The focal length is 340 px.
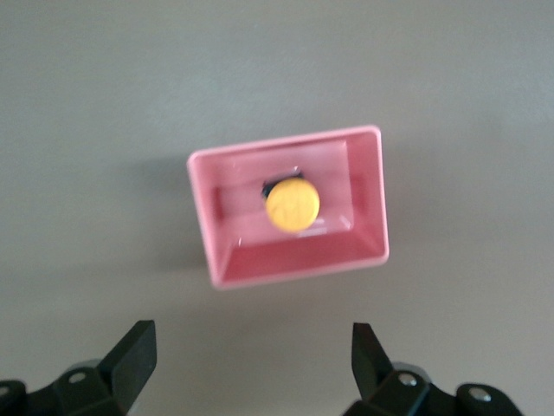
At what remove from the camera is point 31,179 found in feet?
0.997

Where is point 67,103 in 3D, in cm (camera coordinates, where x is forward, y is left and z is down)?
(29.3, 18.7, -9.3)

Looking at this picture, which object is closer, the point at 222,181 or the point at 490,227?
the point at 222,181

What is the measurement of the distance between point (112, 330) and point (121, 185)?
0.493 feet

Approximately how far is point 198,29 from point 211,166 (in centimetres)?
12.0

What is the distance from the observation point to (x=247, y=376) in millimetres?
360

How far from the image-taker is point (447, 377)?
1.240 feet

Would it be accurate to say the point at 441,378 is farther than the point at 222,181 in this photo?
Yes

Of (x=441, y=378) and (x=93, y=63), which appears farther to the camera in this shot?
(x=441, y=378)

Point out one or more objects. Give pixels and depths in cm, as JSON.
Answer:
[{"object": "yellow cap", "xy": [291, 204], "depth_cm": 24.1}, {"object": "bin", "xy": [363, 242], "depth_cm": 31.2}]

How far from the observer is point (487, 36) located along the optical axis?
308mm

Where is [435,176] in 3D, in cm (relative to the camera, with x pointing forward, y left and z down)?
(33.2, -15.6, -3.3)

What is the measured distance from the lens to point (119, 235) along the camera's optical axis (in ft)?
1.049

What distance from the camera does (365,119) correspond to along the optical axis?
31.6cm

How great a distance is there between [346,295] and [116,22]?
1.091 ft

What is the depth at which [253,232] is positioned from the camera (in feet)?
1.075

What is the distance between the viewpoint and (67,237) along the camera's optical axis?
317mm

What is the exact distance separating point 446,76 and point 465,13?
5.6 cm
